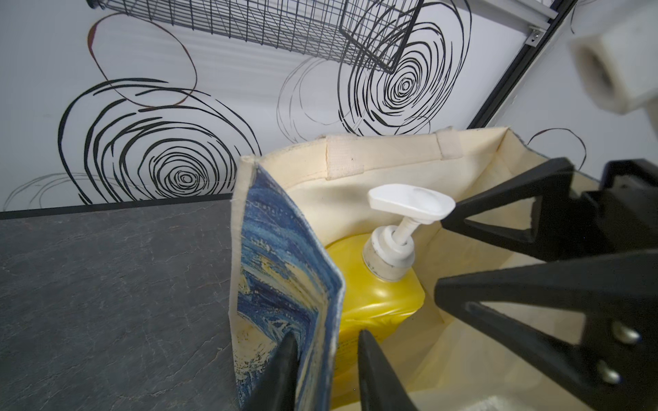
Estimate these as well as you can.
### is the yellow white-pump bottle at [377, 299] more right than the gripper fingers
yep

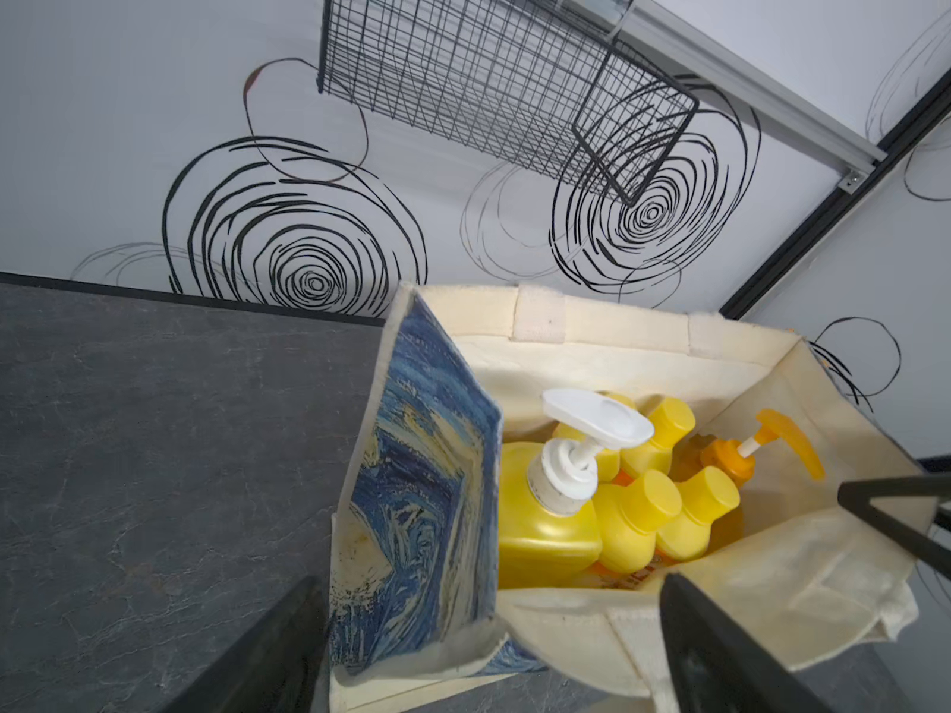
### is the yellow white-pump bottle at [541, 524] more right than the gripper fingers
yep

